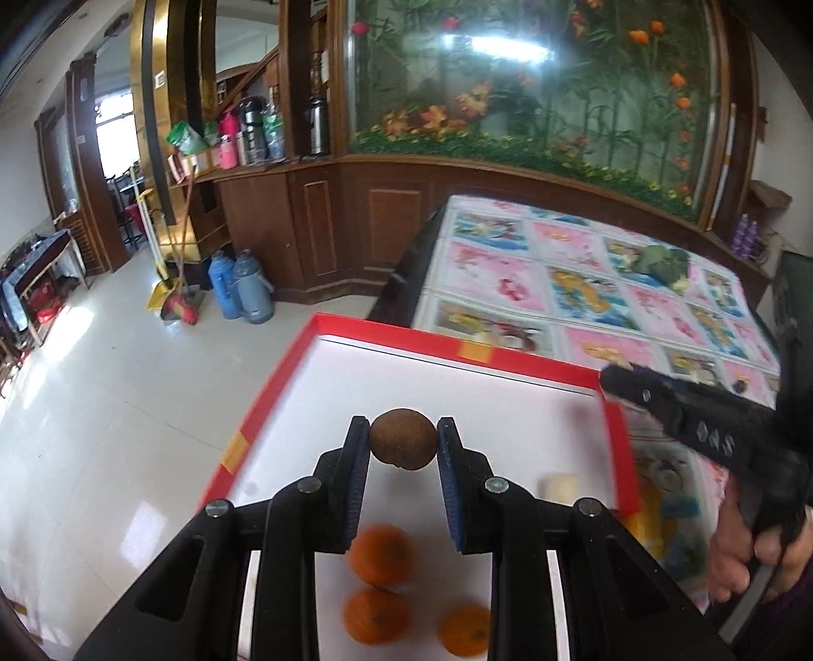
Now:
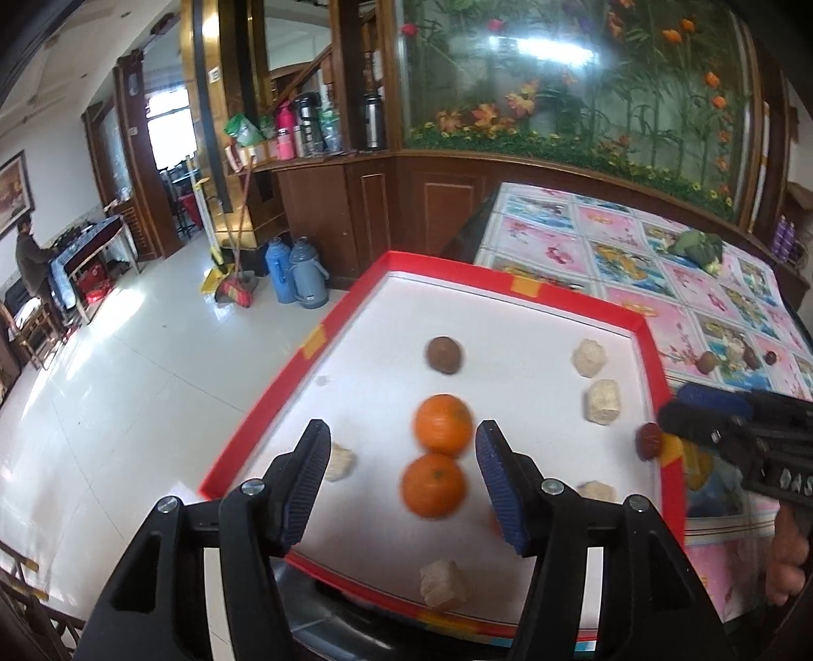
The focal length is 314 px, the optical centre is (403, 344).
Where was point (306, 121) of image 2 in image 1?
[249, 127]
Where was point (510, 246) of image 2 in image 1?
[457, 283]
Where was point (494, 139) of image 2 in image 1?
[443, 142]
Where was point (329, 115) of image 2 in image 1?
[273, 120]
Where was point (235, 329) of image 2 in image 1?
[182, 348]
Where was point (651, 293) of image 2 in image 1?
[614, 328]
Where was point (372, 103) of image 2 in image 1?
[317, 106]
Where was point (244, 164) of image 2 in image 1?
[186, 174]
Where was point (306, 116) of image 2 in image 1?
[250, 121]
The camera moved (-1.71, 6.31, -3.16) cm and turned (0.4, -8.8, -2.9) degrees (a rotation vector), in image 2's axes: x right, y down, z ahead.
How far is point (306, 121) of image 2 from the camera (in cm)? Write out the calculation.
In image 1: (249, 127)
Lens distortion: too large to triangulate
Depth ≈ 131.7 cm
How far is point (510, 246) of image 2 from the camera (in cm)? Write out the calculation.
In image 1: (457, 283)
Lens distortion: too large to triangulate
Depth ≈ 37.8 cm
